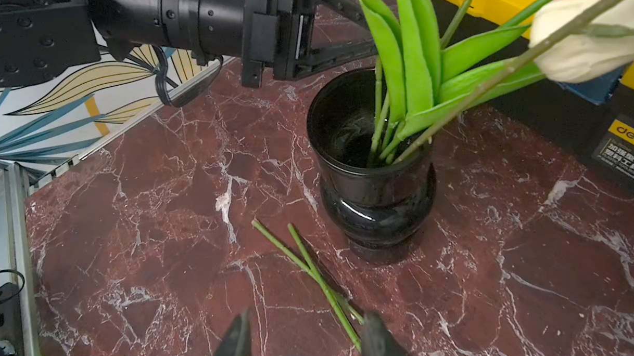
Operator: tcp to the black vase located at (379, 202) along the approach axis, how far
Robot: Approx. 150 mm.
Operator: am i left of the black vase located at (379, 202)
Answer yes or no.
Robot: Yes.
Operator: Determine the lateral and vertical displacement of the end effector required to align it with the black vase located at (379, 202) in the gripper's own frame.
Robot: 55 mm to the right, 75 mm down.
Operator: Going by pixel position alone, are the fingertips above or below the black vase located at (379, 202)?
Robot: Below.
